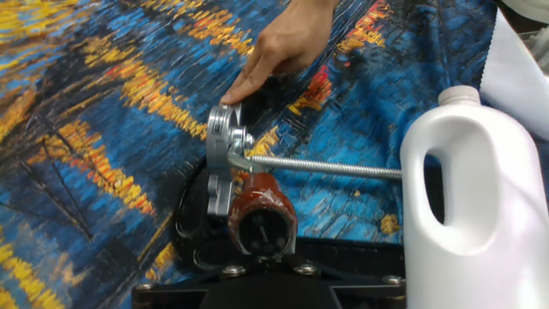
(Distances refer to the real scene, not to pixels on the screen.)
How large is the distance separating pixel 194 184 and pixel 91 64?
0.780ft

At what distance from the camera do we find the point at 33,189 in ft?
1.460

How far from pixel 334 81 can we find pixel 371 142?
0.337 ft

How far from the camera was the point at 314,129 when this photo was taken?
48.9 cm

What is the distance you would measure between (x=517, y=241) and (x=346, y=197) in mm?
176

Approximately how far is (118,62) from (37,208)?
216 millimetres

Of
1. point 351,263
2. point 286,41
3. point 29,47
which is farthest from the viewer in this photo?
point 29,47

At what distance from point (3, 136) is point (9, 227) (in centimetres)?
12.2

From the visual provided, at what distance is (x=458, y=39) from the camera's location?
1.849ft

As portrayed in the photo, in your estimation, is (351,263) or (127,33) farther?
(127,33)

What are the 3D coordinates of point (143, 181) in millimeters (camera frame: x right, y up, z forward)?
(-155, -36, 452)

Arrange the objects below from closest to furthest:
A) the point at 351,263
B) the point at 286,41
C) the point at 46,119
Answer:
the point at 351,263 → the point at 286,41 → the point at 46,119

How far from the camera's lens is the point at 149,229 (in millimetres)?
426

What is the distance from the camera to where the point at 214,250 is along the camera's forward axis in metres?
0.403

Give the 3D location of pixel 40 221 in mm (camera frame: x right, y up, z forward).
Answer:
(-260, -78, 427)

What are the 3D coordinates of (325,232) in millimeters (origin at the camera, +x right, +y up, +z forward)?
(53, -90, 427)

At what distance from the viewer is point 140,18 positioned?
0.574 m

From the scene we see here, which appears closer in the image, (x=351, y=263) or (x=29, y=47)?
(x=351, y=263)

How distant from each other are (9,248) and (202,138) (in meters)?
0.235

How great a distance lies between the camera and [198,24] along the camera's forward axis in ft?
1.873

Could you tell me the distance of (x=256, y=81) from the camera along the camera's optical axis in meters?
0.456

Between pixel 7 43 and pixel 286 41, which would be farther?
pixel 7 43

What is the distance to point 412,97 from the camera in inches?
19.91
